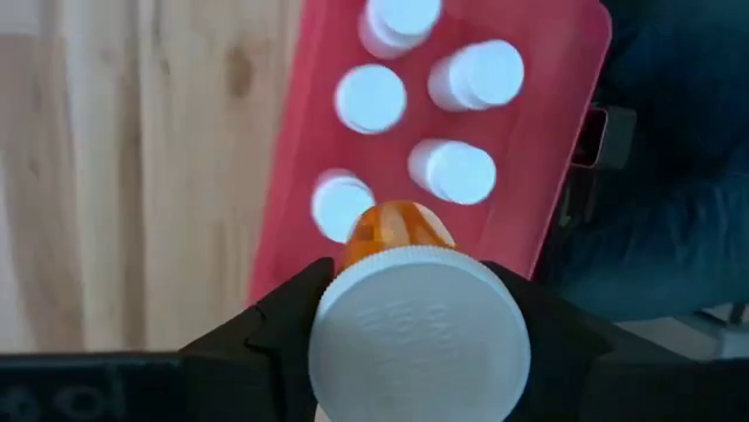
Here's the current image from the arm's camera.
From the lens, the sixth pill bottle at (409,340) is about 3 in away.
